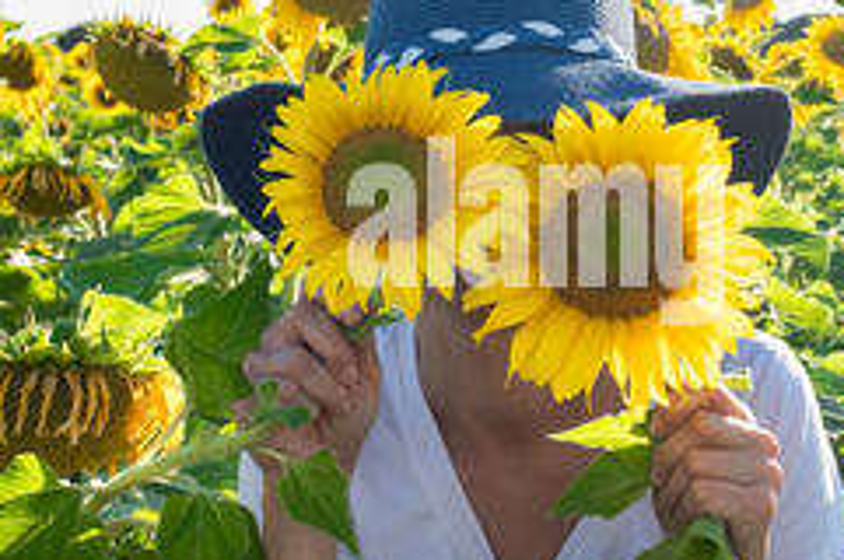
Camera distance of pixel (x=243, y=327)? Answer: 0.830 metres
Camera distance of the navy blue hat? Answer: 0.996 metres
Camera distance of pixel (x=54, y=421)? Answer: 1.006 metres
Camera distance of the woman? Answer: 1.146 metres
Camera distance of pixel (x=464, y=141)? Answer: 0.777 metres
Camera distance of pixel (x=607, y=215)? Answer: 0.743 metres
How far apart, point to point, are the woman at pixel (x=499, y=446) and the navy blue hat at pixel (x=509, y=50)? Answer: 0.304 metres
